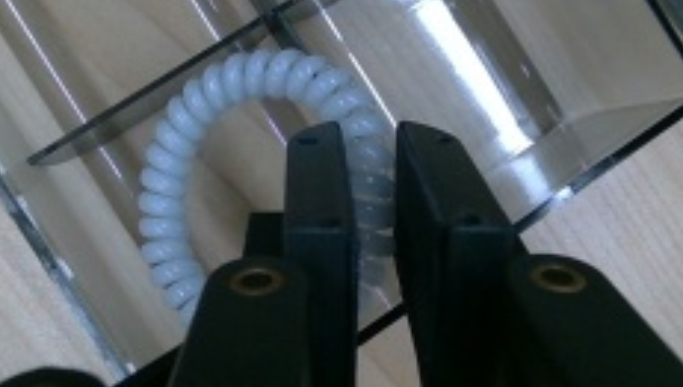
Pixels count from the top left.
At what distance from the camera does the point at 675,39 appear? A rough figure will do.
126 millimeters

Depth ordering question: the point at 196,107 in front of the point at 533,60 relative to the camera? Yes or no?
yes

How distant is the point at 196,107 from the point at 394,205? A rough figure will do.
37 millimeters

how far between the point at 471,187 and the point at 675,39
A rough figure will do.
72 millimeters

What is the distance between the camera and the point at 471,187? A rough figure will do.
82 millimeters

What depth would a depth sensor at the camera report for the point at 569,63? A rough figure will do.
171 millimeters

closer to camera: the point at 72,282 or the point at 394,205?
the point at 394,205

